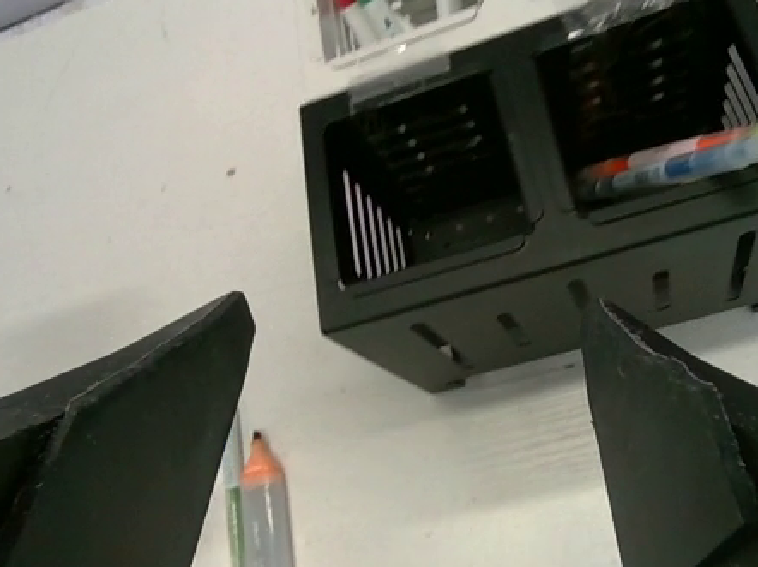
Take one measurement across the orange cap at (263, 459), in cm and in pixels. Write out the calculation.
True span ≈ 2.5 cm
Opposite edges: (263, 437), (263, 483)
Span in pixels = 483 - 437 = 46 px
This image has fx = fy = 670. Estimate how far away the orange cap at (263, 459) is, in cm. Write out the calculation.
Distance from the camera = focal length × true span / span in pixels = 670 × 2.5 / 46 = 36.4 cm
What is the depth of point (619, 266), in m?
0.239
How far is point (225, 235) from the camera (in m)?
0.446
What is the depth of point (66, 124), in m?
0.538
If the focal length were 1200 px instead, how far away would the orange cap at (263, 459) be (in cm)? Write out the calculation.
Distance from the camera = focal length × true span / span in pixels = 1200 × 2.5 / 46 = 65.2 cm
